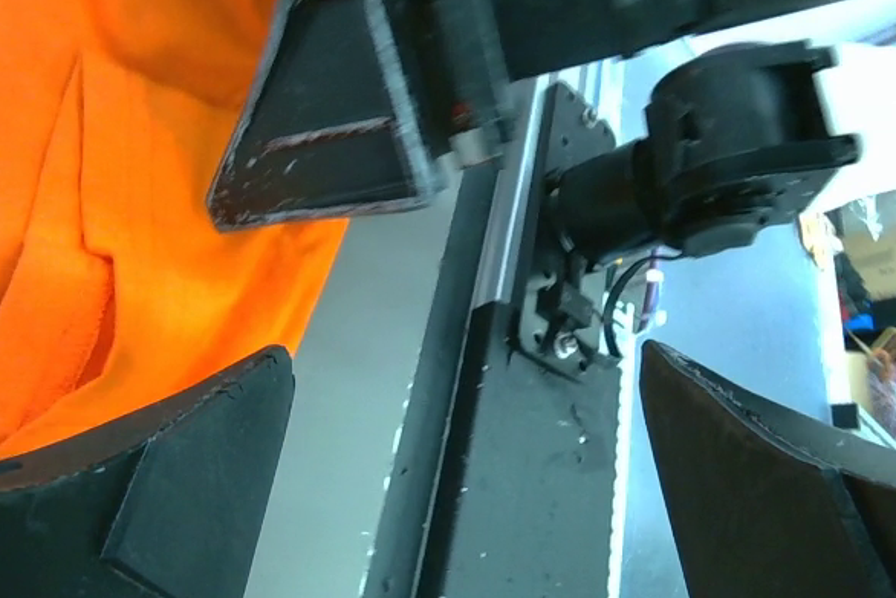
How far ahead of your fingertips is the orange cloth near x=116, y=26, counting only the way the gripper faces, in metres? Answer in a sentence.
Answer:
The along-axis distance from the fingertips to the orange cloth works out to 0.105 meters.
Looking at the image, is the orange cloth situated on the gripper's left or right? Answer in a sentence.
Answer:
In the photo, the orange cloth is found to the left of the gripper.
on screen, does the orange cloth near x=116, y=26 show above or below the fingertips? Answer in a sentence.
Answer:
In the photo, the orange cloth near x=116, y=26 is above the fingertips.
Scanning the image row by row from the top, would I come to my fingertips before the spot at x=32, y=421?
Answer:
Yes.
